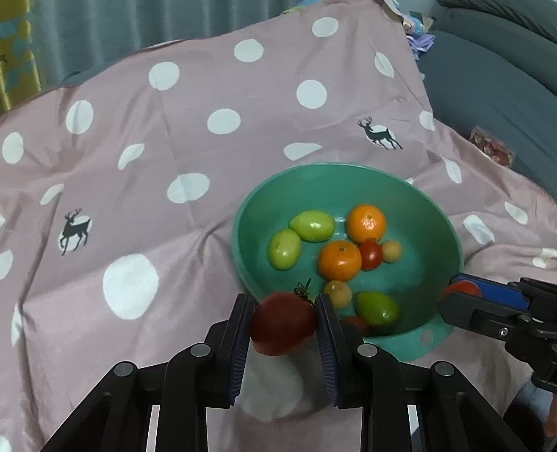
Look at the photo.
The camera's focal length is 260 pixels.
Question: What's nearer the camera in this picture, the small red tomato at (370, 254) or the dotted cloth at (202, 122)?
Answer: the small red tomato

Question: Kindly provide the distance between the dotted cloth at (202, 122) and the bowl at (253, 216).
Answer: 340 mm

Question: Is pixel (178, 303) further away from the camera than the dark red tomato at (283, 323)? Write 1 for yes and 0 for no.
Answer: 1

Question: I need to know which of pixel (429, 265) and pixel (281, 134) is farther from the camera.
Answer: pixel (281, 134)

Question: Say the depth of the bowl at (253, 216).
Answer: 247 mm

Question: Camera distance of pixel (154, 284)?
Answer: 250 mm

